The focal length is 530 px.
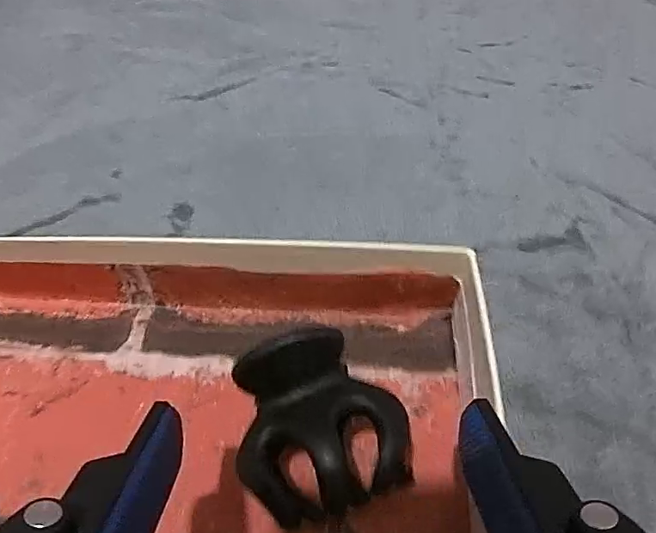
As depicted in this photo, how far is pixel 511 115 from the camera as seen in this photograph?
0.912ft

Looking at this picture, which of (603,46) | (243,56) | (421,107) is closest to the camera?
(421,107)

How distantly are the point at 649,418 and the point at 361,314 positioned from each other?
116mm

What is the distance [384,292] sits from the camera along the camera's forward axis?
7.21 inches

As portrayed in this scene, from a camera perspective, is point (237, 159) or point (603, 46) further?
point (603, 46)

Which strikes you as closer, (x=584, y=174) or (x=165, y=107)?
(x=584, y=174)

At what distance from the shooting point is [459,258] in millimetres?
170

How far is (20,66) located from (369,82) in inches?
10.26

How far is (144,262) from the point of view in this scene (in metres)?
0.181

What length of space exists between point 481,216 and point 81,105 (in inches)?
9.36

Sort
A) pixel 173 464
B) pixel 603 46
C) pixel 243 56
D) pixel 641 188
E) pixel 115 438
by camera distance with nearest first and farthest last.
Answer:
pixel 173 464
pixel 115 438
pixel 641 188
pixel 243 56
pixel 603 46

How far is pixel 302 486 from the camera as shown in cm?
13.9

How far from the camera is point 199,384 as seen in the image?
174 millimetres

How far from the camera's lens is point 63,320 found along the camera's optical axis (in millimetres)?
190

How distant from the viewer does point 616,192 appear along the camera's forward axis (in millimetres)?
241

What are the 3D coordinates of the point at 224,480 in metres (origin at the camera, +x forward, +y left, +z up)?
(0.153, 0.032, -0.066)

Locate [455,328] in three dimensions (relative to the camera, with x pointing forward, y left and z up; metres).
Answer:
(0.182, -0.045, -0.022)

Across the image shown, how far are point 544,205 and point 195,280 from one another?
0.522ft

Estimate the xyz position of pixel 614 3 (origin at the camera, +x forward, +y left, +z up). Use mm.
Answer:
(409, -274, 252)

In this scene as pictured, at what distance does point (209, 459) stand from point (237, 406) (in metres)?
0.021

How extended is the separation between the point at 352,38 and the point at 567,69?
147 millimetres

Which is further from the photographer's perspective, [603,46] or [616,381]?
[603,46]

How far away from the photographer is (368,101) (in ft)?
0.926
